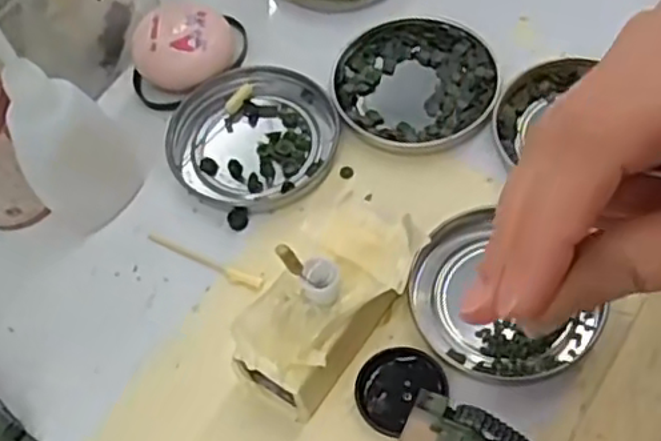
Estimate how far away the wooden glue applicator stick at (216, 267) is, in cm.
33.0
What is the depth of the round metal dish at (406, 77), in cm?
36.1
